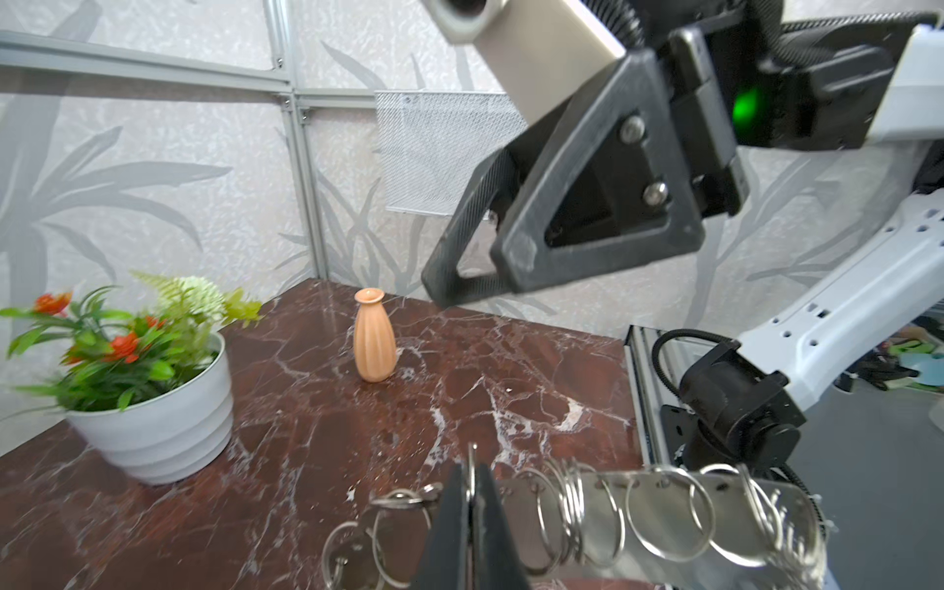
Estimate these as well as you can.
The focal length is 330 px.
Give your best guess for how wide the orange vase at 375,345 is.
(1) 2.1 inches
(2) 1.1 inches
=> 1
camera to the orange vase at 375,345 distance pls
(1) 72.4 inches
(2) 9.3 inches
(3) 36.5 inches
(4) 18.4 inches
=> 4
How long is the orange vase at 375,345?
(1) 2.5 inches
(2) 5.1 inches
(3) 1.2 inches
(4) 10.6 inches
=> 2
